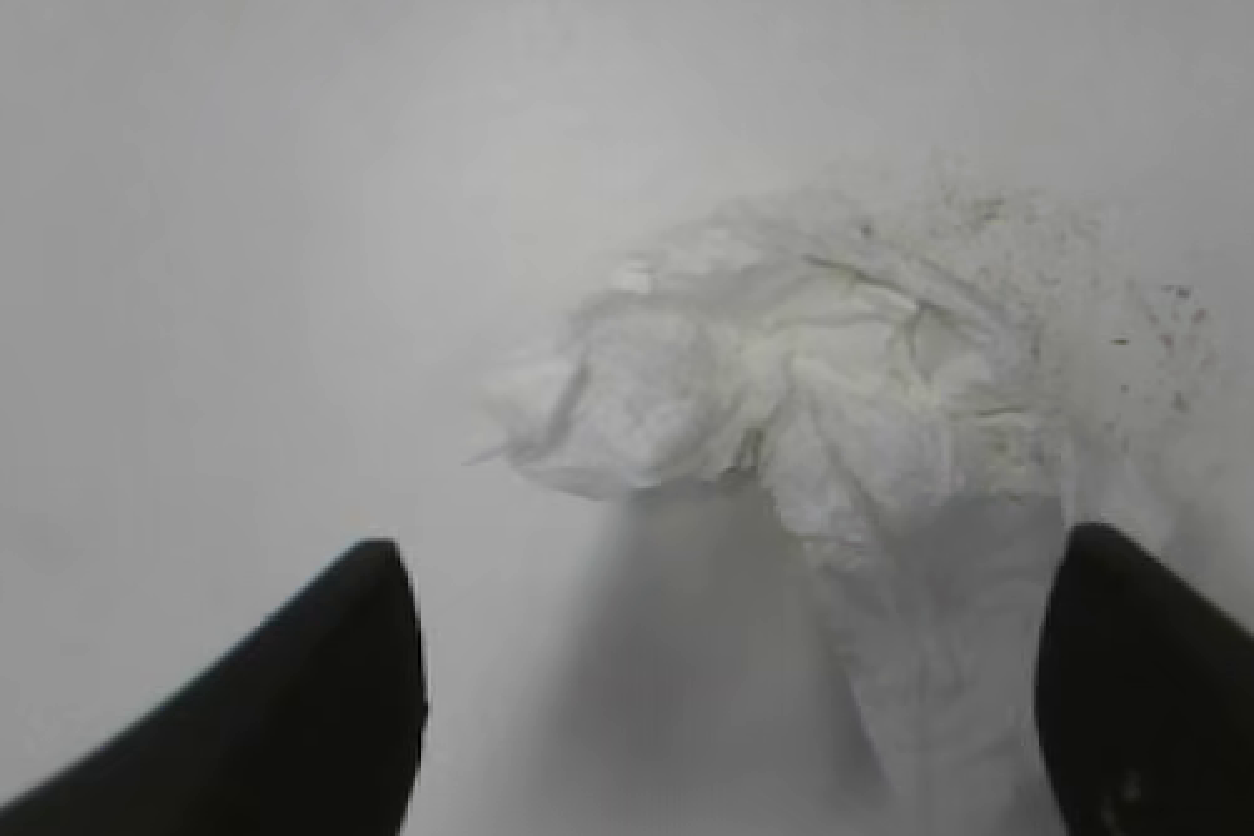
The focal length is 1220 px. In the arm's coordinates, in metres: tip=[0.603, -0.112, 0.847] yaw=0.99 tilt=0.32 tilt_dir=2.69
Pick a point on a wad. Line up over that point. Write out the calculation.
Wad: pixel (817, 379)
Where the gripper would land: (744, 494)
Error right in the picture ≈ 0.011 m
Error up in the picture ≈ 0.020 m
Picture right, in the arm's axes = (cos(yaw), sin(yaw)) = (cos(0.99), sin(0.99)) = (0.549, 0.836)
Picture up, in the arm's axes = (-sin(yaw), cos(yaw)) = (-0.836, 0.549)
Move = error right * picture right + error up * picture up = 0.011 * (0.549, 0.836) + 0.020 * (-0.836, 0.549) = (-0.011, 0.020) m
Target = tip + move = (0.603, -0.112) + (-0.011, 0.020) = (0.592, -0.092) m
Distance to move = sqrt((-0.011)^2 + 0.020^2) = 0.023 m
Lined up already (within 0.02 m)? 0.023 >= 0.02, so no
